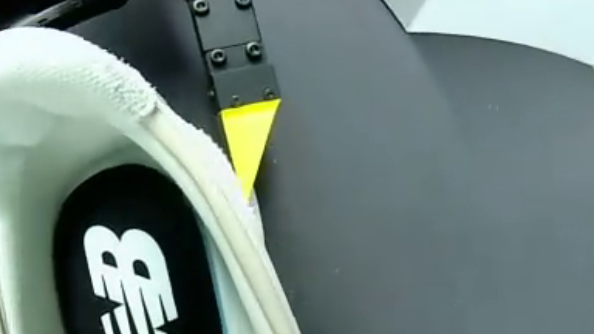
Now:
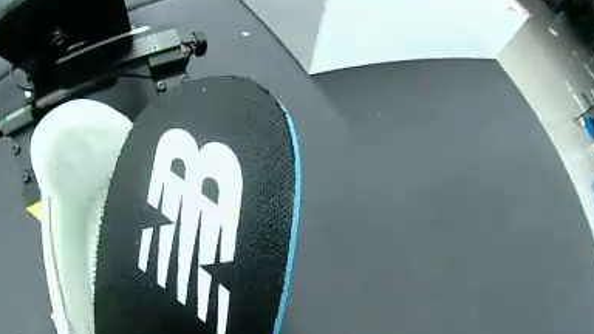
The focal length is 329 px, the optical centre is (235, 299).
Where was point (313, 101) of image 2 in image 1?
[409, 66]
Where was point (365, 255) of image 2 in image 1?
[453, 294]
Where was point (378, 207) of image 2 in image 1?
[477, 231]
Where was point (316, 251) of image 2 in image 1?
[398, 281]
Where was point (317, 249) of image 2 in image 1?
[401, 279]
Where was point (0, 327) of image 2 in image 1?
out of view
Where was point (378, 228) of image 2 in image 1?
[473, 258]
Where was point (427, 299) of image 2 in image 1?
out of view
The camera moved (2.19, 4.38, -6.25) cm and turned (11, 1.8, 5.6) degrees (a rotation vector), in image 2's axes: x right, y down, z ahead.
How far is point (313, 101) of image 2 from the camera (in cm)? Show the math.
Same point in image 1: (409, 66)
Lens distortion: too large to triangulate
Estimated depth ≈ 22.2 cm
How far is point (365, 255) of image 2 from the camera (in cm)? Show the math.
Same point in image 1: (453, 294)
Lens distortion: too large to triangulate
Estimated depth ≈ 21.0 cm
